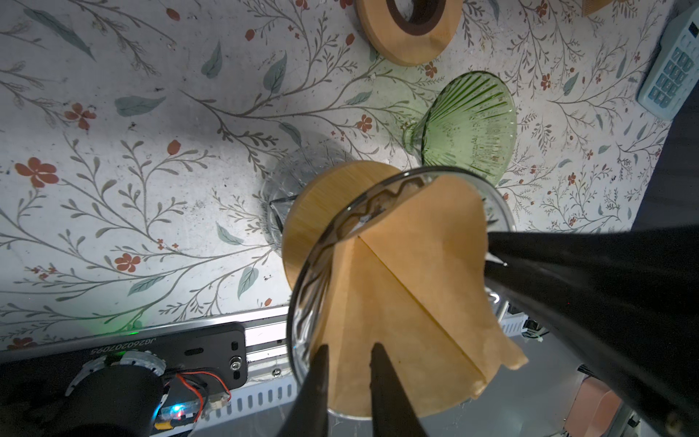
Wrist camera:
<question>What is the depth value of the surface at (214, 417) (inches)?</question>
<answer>Around 10.6 in</answer>
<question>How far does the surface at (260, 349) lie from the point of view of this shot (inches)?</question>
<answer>Around 10.6 in</answer>
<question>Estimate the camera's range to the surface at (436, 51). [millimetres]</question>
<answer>Around 221 mm</answer>
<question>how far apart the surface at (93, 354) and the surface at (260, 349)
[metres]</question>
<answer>Around 0.137 m</answer>
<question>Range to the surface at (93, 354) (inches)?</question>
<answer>Around 8.1 in</answer>
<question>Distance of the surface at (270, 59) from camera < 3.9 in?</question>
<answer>No</answer>
